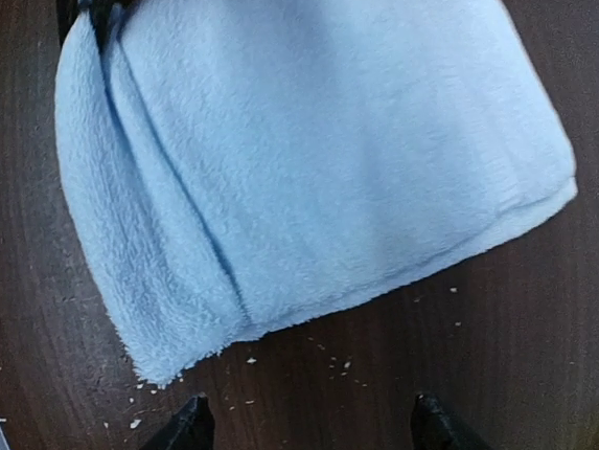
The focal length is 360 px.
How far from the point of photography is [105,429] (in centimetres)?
14.4

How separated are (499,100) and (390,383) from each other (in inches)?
7.18

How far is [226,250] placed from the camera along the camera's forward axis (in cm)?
14.4

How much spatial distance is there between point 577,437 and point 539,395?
0.114 metres

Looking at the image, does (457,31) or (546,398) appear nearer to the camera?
(457,31)

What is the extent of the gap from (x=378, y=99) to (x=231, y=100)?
7.5cm

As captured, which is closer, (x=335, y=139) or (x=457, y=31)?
(x=335, y=139)

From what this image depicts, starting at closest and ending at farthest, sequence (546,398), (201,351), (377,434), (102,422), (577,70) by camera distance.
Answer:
(201,351) → (102,422) → (377,434) → (546,398) → (577,70)

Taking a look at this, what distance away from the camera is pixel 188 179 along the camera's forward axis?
143mm

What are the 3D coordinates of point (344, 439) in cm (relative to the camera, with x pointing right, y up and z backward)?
(2.5, -12.0, -17.3)

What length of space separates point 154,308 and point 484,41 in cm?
24.3

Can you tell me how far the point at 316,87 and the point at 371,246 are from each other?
0.082 m

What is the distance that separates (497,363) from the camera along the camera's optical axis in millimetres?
199

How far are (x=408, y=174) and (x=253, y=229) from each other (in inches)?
3.25

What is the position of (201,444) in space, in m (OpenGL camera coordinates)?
(-0.027, -0.059, -0.081)

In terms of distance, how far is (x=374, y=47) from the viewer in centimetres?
17.4

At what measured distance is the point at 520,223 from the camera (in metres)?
0.185

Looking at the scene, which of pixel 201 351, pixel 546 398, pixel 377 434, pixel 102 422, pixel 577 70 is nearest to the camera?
pixel 201 351

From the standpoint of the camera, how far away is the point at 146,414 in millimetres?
150

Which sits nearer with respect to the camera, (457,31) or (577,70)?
(457,31)

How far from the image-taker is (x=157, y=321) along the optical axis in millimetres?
119

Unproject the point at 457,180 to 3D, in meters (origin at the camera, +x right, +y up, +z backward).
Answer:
(0.086, 0.024, -0.179)

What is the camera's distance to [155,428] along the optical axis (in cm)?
15.0
